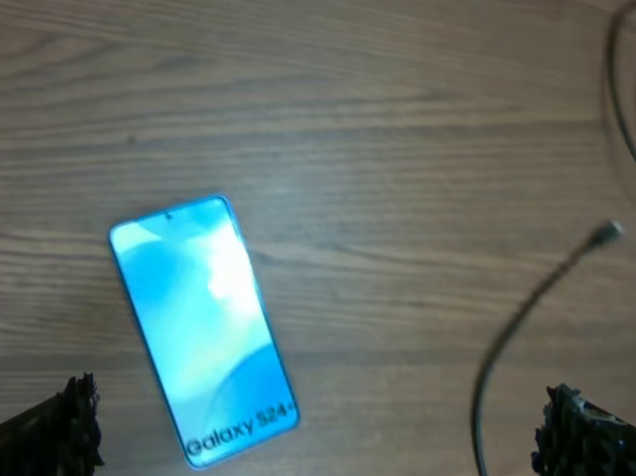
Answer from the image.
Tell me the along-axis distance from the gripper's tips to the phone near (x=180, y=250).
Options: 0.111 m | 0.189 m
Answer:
0.189 m
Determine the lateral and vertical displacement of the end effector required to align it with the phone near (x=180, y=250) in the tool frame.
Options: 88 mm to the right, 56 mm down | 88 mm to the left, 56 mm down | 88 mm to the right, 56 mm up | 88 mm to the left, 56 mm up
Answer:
88 mm to the left, 56 mm down
